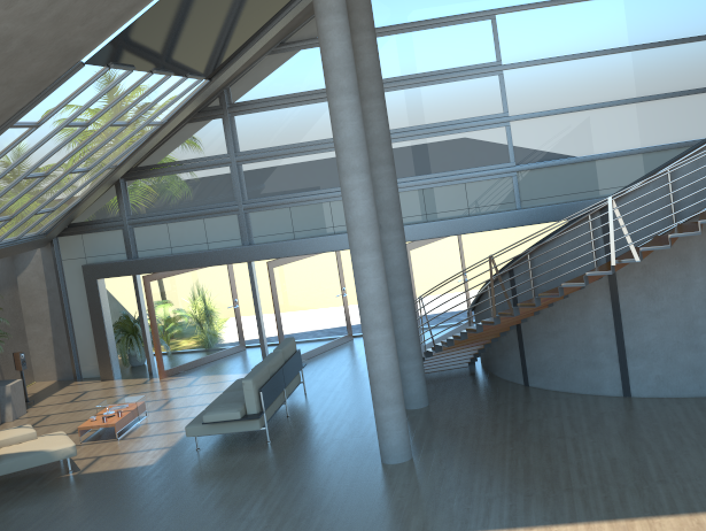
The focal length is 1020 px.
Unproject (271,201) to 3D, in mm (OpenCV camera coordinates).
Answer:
(-1481, -1161, 18514)

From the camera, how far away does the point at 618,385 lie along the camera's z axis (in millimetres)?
13498

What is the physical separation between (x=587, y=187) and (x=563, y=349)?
469 cm

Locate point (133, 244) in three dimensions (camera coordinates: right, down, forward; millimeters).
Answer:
(-4183, -409, 19505)

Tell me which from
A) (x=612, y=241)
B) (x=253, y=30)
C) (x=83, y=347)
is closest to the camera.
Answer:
(x=612, y=241)

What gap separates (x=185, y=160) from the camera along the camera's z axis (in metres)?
18.9

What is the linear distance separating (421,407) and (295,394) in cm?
270

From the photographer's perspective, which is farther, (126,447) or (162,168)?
(162,168)

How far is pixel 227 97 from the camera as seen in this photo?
18.5 metres

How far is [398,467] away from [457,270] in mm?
7820

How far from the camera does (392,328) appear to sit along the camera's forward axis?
12.1 meters

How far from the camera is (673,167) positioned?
11.4 metres

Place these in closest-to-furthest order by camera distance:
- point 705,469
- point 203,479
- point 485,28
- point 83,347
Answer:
point 705,469 → point 203,479 → point 485,28 → point 83,347

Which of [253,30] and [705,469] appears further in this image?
[253,30]

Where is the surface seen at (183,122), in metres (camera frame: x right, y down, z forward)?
(-3.12, -2.63, 18.70)

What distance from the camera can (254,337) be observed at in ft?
72.1

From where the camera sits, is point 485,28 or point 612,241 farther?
point 485,28

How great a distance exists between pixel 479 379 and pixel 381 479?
4.24m

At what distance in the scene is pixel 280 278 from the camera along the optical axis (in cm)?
1847

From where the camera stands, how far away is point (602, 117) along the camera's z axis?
1763 cm

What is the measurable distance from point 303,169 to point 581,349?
22.0ft

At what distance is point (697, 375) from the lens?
12919 mm

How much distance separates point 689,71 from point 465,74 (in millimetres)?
3897
